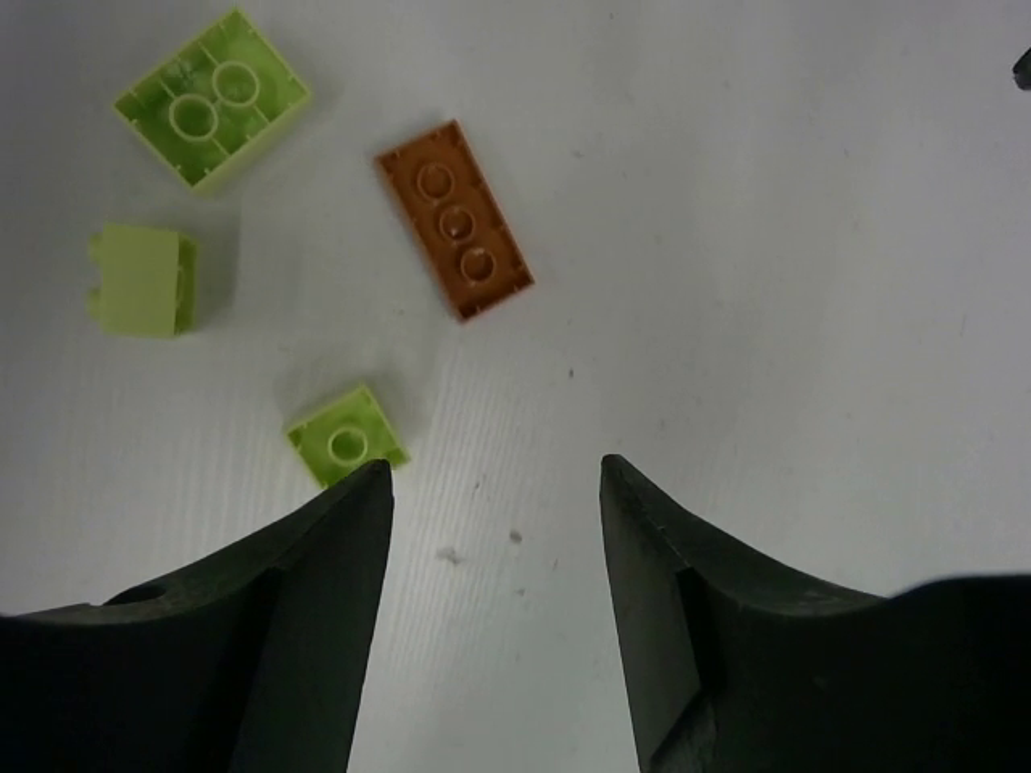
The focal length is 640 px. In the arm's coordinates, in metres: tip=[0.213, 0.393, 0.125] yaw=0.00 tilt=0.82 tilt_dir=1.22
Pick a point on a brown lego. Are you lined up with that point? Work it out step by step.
Brown lego: at (435, 177)
Where the gripper would land if lowered vertically: (416, 413)
Offset right in the picture ≈ 0.008 m
Offset up in the picture ≈ 0.085 m
Picture right, in the arm's axes = (cos(yaw), sin(yaw)) = (cos(0.00), sin(0.00)) = (1.000, 0.000)
Picture up, in the arm's axes = (-sin(yaw), cos(yaw)) = (0.000, 1.000)
Move = offset right * picture right + offset up * picture up = 0.008 * (1.000, 0.000) + 0.085 * (0.000, 1.000) = (0.008, 0.085) m
Target = tip + move = (0.213, 0.393) + (0.008, 0.085) = (0.221, 0.478) m
Length of the move = sqrt(0.008^2 + 0.085^2) = 0.085 m
Lined up (within 0.02 m)? 0.085 >= 0.02, so no
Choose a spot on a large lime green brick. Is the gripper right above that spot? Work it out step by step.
Large lime green brick: at (227, 95)
Where the gripper would land if lowered vertically: (416, 413)
Offset right in the picture ≈ -0.058 m
Offset up in the picture ≈ 0.104 m
Picture right, in the arm's axes = (cos(yaw), sin(yaw)) = (cos(0.00), sin(0.00)) = (1.000, 0.000)
Picture up, in the arm's axes = (-sin(yaw), cos(yaw)) = (0.000, 1.000)
Move = offset right * picture right + offset up * picture up = -0.058 * (1.000, 0.000) + 0.104 * (0.000, 1.000) = (-0.058, 0.104) m
Target = tip + move = (0.213, 0.393) + (-0.058, 0.104) = (0.155, 0.497) m
Length of the move = sqrt((-0.058)^2 + 0.104^2) = 0.119 m
Lined up (within 0.02 m)? 0.119 >= 0.02, so no
